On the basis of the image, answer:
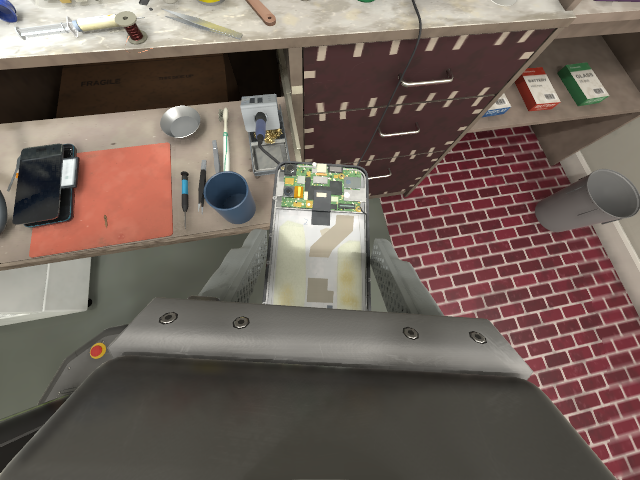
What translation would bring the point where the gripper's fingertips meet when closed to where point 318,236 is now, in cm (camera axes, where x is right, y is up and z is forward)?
(-0.1, 0.7, 0.7)

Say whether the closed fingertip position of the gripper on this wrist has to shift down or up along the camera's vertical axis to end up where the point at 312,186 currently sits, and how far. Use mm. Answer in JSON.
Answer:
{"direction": "up", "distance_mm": 46}

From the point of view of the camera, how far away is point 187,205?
0.445 meters

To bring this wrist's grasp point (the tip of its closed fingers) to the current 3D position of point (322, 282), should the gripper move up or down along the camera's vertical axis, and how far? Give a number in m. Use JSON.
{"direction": "down", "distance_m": 0.025}

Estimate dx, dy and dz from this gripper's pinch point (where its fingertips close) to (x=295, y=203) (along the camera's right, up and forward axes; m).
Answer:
(-0.018, 0.032, 0.011)

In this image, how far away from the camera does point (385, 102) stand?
0.606 meters

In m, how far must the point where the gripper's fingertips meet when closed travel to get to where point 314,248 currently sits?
0.006

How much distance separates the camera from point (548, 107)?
0.932m

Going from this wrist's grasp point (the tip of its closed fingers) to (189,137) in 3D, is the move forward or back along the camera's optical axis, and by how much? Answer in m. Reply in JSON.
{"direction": "forward", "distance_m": 0.323}

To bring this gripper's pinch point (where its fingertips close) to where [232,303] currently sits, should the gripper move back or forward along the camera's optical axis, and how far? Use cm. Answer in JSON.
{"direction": "back", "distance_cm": 8.9}

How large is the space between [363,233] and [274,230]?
0.216ft

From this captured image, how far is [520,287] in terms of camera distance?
3.832 ft

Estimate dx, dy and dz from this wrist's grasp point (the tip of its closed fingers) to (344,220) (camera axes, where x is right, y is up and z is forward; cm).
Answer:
(1.8, 1.9, 1.2)

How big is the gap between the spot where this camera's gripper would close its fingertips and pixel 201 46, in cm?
46.2

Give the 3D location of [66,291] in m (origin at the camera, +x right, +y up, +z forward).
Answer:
(-0.994, -0.202, 0.914)

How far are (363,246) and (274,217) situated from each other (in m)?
0.069

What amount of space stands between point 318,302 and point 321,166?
104mm

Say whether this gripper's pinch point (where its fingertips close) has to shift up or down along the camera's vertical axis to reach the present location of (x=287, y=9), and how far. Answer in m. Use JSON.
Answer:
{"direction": "up", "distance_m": 0.433}

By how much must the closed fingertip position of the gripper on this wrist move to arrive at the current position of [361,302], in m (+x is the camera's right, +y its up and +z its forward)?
(0.029, -0.039, -0.003)

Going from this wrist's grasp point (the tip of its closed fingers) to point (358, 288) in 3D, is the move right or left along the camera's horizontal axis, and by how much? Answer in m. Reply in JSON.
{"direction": "right", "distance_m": 0.027}
